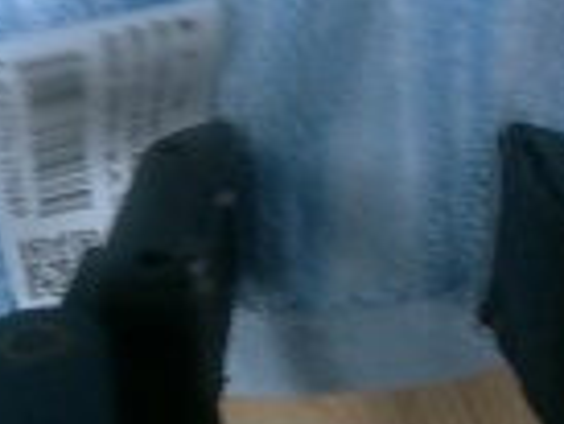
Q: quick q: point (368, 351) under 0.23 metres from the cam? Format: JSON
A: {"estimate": true}
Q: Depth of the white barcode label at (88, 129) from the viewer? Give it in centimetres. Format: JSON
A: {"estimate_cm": 11.0}
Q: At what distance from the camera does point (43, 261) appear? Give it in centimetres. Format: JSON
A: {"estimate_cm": 10.9}
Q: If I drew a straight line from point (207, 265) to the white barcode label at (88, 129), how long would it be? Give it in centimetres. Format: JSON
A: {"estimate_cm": 4.2}
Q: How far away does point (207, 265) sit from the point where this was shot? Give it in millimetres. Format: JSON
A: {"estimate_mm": 76}
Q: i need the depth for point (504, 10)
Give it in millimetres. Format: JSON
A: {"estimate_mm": 111}
